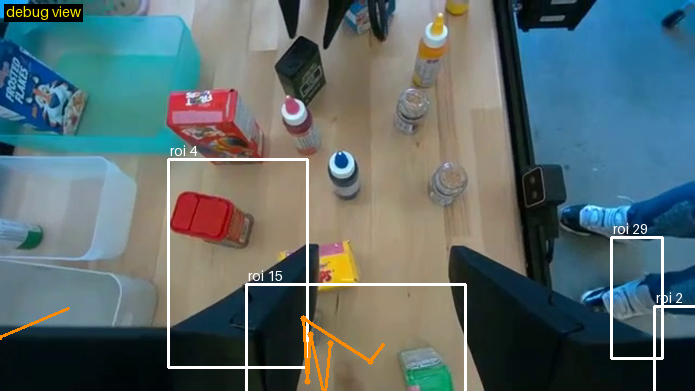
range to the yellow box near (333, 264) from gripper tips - 21.8 centimetres
